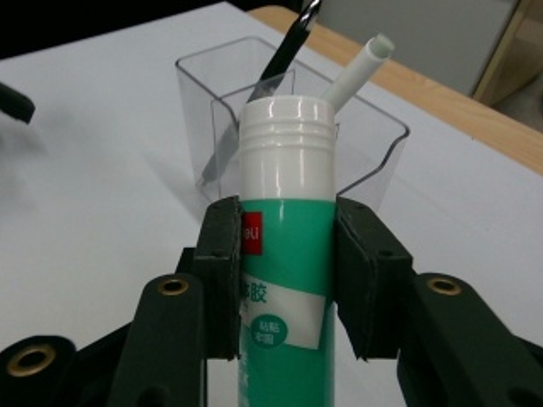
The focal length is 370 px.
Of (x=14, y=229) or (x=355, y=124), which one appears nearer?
(x=355, y=124)

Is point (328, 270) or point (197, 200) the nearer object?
point (328, 270)

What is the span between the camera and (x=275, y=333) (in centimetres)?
7.4

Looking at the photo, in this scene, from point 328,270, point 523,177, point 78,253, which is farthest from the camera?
point 523,177

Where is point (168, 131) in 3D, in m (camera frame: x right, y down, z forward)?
(-0.094, -0.066, 0.333)

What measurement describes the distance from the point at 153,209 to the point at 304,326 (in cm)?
21.8

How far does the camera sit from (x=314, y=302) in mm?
76

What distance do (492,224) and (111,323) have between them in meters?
0.268

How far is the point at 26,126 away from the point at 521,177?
17.23 inches

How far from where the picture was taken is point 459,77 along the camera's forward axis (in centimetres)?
137.4

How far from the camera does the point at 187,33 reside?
1.561 feet

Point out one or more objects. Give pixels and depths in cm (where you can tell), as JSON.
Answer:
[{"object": "black pen", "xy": [263, 90]}, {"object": "glue stick", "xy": [284, 255], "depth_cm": 7.7}, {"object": "white pen", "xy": [355, 72]}, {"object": "clear pen holder", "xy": [367, 141]}]

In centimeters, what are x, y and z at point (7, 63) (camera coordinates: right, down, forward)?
(-30.7, -16.3, 40.9)

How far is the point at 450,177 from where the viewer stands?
30.7 centimetres

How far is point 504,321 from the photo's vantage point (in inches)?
8.82

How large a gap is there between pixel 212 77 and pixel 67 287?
6.39 inches

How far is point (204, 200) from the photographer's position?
277 mm

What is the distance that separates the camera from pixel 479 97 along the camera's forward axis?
1363mm
